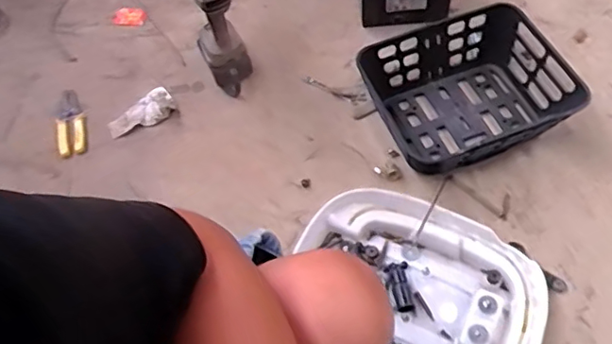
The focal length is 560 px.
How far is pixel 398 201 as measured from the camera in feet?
2.980

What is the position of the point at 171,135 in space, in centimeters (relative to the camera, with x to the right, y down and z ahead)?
(-25.4, -6.9, 105.4)

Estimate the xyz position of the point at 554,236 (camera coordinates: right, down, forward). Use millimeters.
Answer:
(407, 106, 915)

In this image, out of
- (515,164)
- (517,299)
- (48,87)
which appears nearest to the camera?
(517,299)

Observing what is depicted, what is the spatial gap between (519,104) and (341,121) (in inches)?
13.13

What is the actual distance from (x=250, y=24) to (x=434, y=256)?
63.6cm

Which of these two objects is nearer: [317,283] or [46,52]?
[317,283]

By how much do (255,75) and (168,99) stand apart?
179 mm

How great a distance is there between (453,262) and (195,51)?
661 mm

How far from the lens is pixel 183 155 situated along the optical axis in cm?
103.1

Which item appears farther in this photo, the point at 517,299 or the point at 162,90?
the point at 162,90

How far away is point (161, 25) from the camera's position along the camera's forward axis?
1.206m

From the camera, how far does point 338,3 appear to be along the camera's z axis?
122.7cm

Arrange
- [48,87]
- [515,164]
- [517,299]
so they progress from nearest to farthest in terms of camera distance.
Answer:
[517,299] < [515,164] < [48,87]

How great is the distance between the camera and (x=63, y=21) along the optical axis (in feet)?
3.944

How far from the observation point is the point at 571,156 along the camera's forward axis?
0.993 metres

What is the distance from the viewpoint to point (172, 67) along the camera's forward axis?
113.5 cm

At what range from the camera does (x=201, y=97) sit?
43.28 inches

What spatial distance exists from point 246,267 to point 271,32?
2.922 feet

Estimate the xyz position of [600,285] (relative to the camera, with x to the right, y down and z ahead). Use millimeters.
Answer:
(452, 175, 860)

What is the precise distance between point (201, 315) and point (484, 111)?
0.836 m

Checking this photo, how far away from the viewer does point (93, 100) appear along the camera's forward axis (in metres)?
1.099

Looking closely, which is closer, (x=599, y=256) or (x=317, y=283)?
(x=317, y=283)
